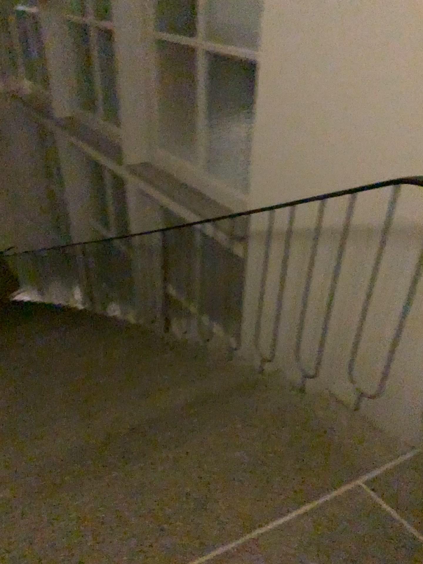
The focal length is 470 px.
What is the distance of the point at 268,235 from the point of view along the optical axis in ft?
8.29

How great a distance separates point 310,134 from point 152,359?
162 centimetres

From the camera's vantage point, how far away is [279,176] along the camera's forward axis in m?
2.35

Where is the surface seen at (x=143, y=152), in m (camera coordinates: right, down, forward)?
(-0.55, -1.01, 3.83)

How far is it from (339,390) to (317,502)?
108cm

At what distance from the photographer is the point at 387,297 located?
206 centimetres

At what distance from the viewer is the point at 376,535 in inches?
54.0

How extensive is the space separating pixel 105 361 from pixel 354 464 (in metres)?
1.91

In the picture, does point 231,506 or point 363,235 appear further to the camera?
point 363,235

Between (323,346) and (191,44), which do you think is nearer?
(323,346)

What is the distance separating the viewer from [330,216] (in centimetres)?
218

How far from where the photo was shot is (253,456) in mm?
1586

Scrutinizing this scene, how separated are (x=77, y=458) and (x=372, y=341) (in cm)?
138

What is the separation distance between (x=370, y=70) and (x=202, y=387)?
153 cm

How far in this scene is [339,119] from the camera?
6.41 feet

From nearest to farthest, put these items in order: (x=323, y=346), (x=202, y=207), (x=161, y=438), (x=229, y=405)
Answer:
(x=161, y=438) → (x=229, y=405) → (x=323, y=346) → (x=202, y=207)

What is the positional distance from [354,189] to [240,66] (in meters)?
1.45

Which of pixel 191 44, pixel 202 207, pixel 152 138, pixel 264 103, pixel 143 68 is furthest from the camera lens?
pixel 152 138

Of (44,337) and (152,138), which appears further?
(44,337)

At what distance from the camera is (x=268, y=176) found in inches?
95.1

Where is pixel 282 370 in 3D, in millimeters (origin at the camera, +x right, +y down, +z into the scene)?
(385, 509, 2535)

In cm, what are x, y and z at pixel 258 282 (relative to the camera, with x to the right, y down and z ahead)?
(27, 3, 266)

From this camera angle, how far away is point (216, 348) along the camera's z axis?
9.02 ft
